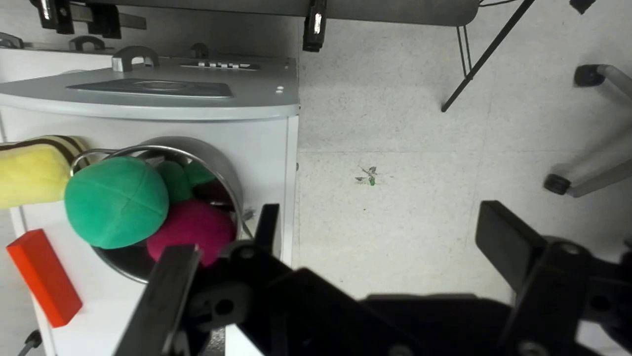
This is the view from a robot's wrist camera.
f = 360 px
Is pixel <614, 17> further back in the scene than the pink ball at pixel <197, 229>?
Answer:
yes
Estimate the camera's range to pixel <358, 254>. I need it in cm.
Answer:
122.9cm
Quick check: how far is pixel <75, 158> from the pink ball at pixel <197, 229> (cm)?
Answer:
10.5cm
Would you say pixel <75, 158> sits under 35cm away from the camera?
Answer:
yes
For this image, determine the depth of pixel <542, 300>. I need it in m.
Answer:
0.086m
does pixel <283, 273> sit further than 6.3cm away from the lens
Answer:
yes
